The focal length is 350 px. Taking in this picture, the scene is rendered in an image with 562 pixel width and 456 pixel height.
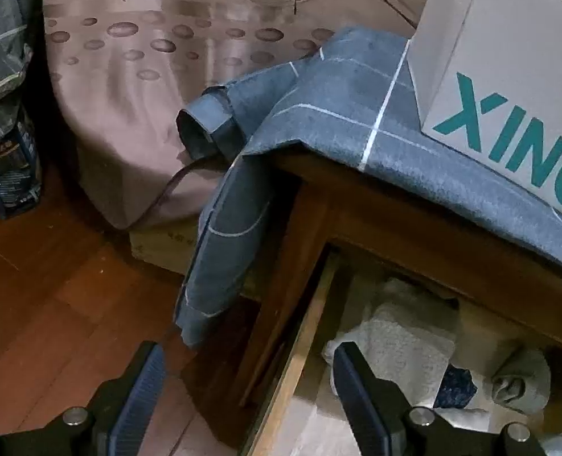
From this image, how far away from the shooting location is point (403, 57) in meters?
0.342

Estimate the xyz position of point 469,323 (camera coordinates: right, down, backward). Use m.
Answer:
(0.243, 0.116, -0.388)

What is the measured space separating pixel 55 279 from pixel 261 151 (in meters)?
0.640

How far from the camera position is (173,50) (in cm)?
48.6

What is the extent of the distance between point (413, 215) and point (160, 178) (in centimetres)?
43.6

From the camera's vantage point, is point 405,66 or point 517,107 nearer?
point 517,107

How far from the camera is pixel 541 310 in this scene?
0.197 metres

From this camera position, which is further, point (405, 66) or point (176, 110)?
point (176, 110)

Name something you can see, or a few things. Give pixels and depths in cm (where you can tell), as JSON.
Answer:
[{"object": "white XINCCI shoe box", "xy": [556, 110]}, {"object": "blue-grey checked cloth", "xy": [344, 87], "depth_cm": 20.4}, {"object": "white folded cloth", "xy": [408, 344], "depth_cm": 26.2}]

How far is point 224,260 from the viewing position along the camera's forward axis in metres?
0.248

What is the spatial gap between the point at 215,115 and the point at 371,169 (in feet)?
1.181

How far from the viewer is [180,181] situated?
0.514m

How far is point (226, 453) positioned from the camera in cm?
45.7

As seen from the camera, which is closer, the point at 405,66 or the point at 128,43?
the point at 405,66

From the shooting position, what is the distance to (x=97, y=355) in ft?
1.689

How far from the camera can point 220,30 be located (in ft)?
1.501

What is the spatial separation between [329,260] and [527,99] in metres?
0.220

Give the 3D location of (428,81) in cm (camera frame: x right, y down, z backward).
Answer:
(9.6, -9.5, -19.8)
